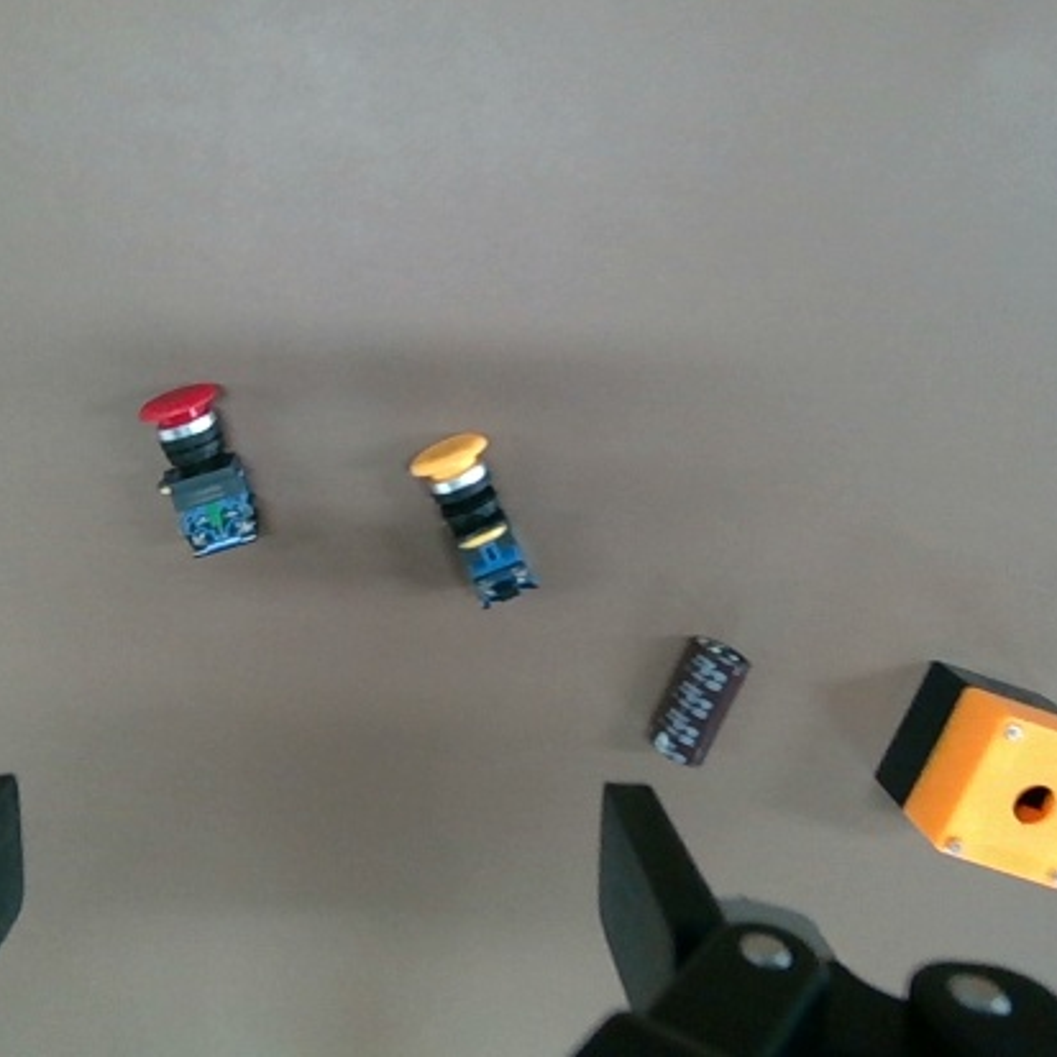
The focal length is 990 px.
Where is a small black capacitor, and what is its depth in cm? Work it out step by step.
Location: (702, 699)
Edge pixels: (666, 758), (723, 644)
Apparent size = √((723 - 666)² + (758 - 644)²) = 127 px
Actual size ≈ 6.7 cm
Distance from the camera = focal length · actual size / apparent size = 990 · 6.7 / 127 = 52.2 cm
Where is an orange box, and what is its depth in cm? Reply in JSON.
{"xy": [1007, 771], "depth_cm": 47.4}
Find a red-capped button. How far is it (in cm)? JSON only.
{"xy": [195, 464], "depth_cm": 47.0}
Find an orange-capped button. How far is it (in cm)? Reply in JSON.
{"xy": [469, 508], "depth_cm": 47.5}
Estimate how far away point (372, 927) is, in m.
0.561
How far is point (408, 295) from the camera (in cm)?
47.7
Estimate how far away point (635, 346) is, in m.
0.484
